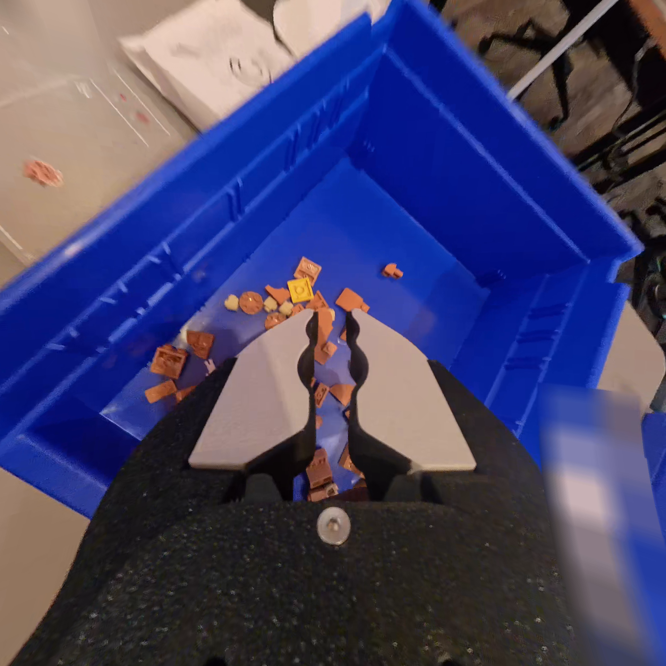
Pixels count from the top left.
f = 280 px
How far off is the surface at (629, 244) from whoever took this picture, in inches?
7.0 in
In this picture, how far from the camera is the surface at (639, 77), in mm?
900 mm
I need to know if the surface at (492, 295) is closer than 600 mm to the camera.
yes
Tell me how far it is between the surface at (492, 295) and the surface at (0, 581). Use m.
0.375 m
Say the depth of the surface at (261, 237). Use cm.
19.8 cm
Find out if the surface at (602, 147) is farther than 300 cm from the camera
no
